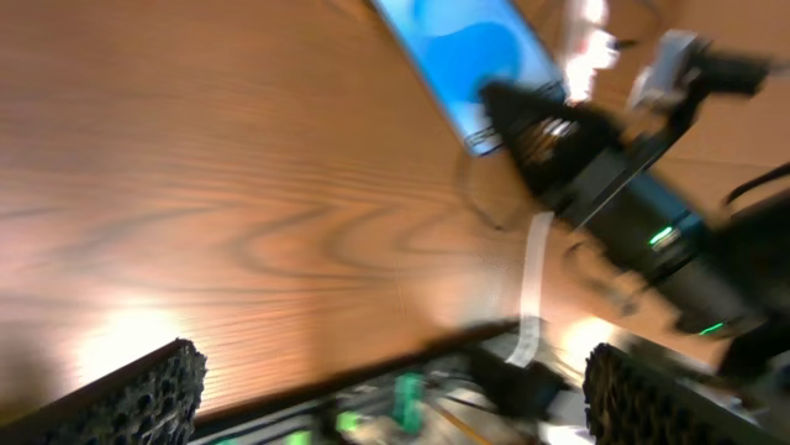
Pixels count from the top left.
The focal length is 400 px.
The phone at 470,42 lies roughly 9.4 in from the fingertips.
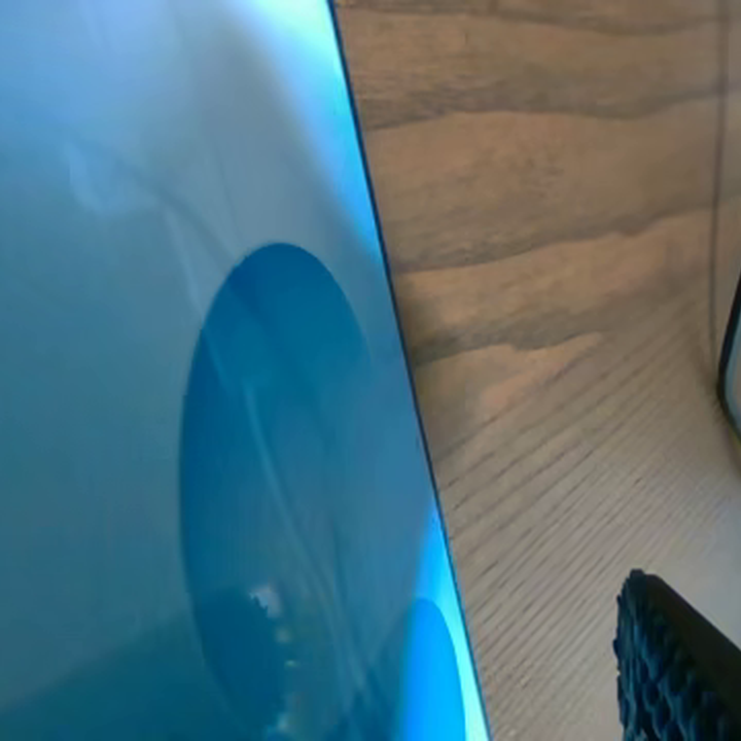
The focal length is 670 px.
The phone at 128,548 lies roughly 1.8 in from the fingertips.
